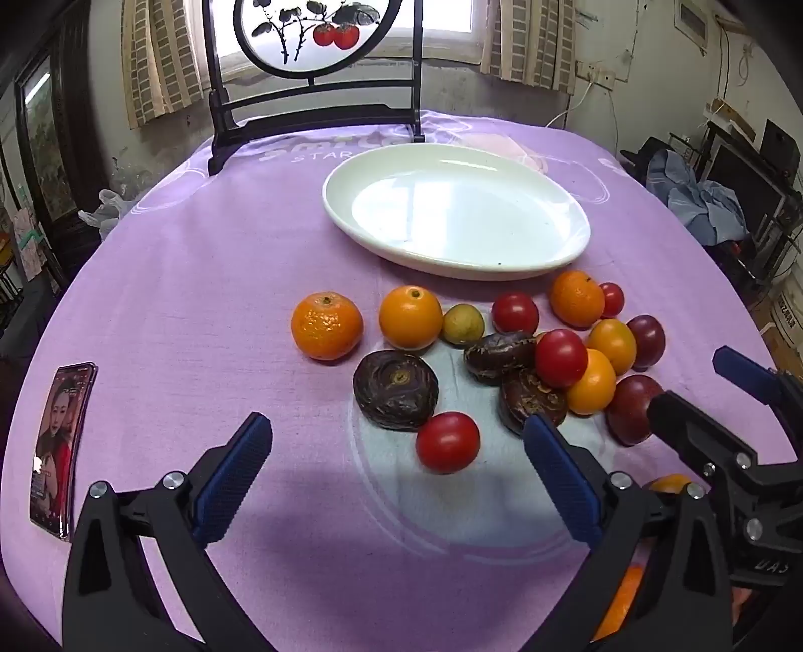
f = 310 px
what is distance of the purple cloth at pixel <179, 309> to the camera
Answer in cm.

21.0 centimetres

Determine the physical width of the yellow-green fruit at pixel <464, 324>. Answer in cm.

2.6 centimetres

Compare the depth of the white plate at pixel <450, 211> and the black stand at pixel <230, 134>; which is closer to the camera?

The white plate

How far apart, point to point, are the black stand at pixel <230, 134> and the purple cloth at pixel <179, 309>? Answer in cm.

41.2 centimetres

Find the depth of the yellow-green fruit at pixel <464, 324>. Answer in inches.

7.1 inches

